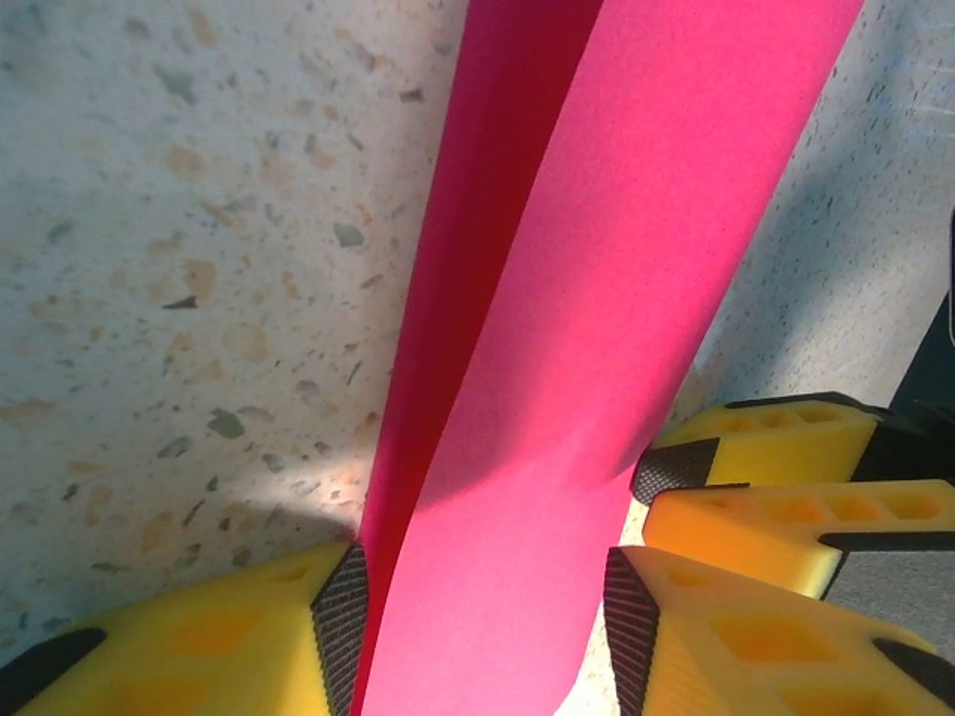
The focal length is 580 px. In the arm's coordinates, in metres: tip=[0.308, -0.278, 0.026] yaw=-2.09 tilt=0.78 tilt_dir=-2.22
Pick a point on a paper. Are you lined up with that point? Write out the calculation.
Paper: pixel (597, 299)
Going straight down, the gripper lands at: (442, 533)
Offset right in the picture ≈ 0.037 m
Offset up in the picture ≈ 0.032 m
Picture right, in the arm's axes = (cos(yaw), sin(yaw)) = (cos(-2.09), sin(-2.09)) = (-0.496, -0.868)
Picture up, in the arm's axes = (-sin(yaw), cos(yaw)) = (0.868, -0.496)
Move = offset right × picture right + offset up × picture up = 0.037 × (-0.496, -0.868) + 0.032 × (0.868, -0.496) = (0.009, -0.048) m
New position = tip + move = (0.308, -0.278) + (0.009, -0.048) = (0.317, -0.326) m
Length of the move = √(0.009² + (-0.048)²) = 0.049 m
Lined up (within 0.02 m)? 0.049 ≥ 0.02, so no
